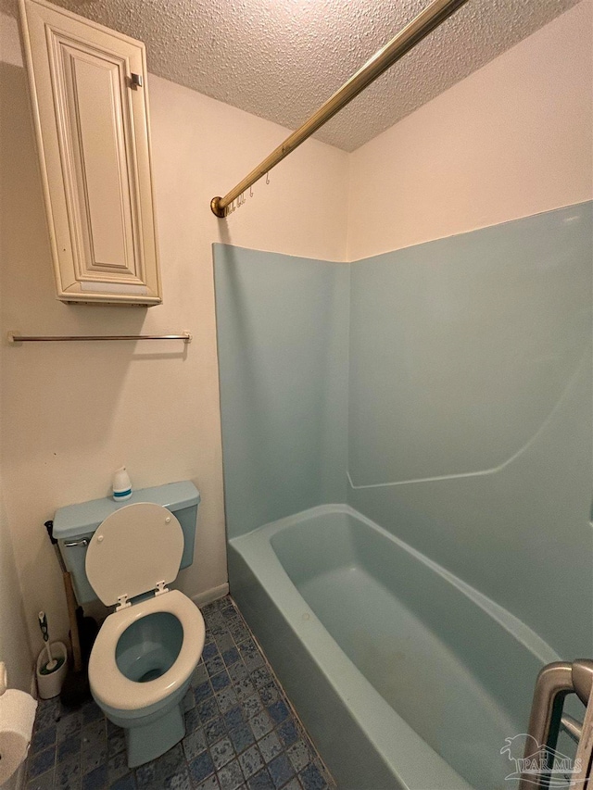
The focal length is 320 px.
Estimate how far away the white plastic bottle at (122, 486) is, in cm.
136.1
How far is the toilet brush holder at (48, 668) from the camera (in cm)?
129.8
